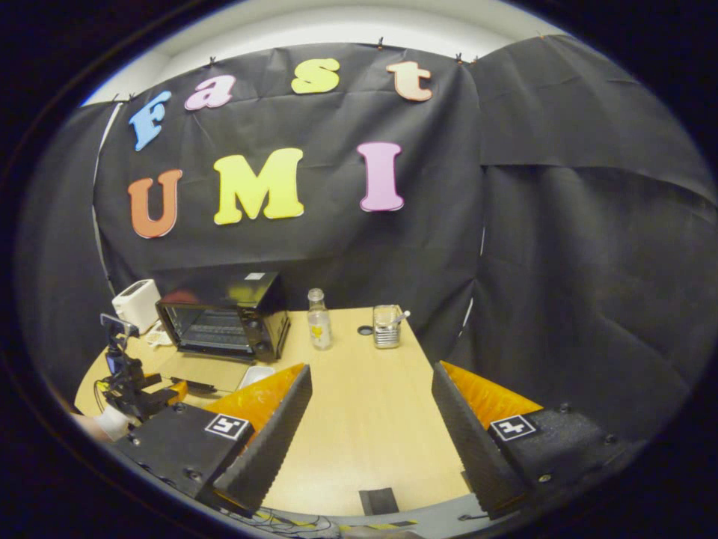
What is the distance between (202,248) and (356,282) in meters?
0.648

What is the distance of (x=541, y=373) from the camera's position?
53.4 centimetres

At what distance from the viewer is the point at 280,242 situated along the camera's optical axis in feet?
2.819

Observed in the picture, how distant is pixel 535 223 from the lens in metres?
0.579

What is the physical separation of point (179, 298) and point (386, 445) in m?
0.685

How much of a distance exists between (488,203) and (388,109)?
1.867 feet

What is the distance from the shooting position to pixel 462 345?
40.87 inches

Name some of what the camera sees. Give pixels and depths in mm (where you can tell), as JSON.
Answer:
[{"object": "bench", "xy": [369, 420], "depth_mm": 400}, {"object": "oven", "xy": [226, 314]}]

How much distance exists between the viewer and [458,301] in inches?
39.19

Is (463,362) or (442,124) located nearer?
(442,124)

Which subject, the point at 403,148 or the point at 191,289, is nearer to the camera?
the point at 191,289

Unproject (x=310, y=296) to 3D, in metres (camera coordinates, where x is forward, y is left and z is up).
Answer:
(0.614, 0.129, -0.080)

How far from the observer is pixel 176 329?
1.779 ft

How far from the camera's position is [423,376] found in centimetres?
51.5

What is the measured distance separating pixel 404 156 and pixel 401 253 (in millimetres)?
419

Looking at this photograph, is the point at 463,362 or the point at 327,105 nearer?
the point at 327,105

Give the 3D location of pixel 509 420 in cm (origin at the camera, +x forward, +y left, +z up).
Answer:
(6.1, -5.8, -6.7)

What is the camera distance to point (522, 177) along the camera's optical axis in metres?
0.593
